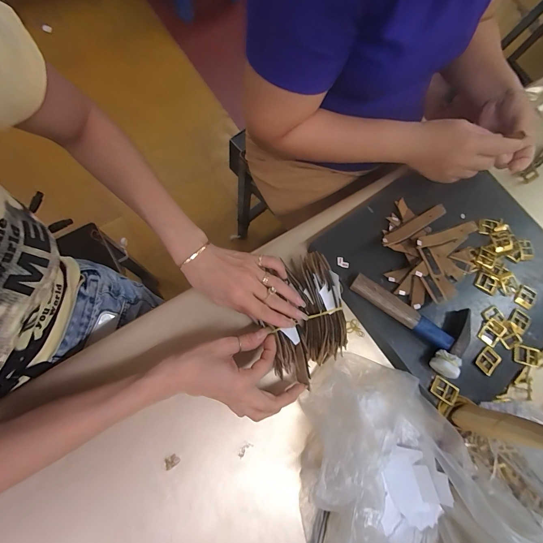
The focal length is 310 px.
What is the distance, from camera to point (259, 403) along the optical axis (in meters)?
0.34

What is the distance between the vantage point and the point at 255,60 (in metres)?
0.36

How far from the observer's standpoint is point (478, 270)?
1.408 ft

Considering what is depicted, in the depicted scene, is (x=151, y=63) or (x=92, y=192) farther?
(x=151, y=63)

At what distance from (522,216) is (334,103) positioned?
12.88 inches

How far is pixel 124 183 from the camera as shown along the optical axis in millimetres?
373

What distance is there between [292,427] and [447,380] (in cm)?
20.4

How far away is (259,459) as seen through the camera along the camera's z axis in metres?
0.37

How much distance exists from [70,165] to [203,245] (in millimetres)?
1065

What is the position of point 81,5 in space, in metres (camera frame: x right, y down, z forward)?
(-0.811, -1.136, 1.316)

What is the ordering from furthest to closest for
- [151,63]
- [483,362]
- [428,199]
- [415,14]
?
[151,63] → [428,199] → [483,362] → [415,14]

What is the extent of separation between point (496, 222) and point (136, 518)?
23.89 inches

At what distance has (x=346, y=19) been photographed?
306 mm

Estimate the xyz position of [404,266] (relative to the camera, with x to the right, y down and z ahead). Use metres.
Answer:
(0.182, -0.007, 0.424)

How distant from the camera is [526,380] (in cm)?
41.0

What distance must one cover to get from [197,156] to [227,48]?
0.47 metres

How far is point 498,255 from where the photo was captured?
43.6 cm

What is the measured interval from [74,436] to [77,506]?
0.11 metres

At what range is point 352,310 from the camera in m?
0.42

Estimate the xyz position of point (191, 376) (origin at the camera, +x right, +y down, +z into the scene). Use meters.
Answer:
(-0.085, 0.111, 0.326)

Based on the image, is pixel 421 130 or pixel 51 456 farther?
pixel 421 130

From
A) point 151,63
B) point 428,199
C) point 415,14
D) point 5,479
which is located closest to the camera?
point 5,479

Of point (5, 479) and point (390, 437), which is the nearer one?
point (5, 479)
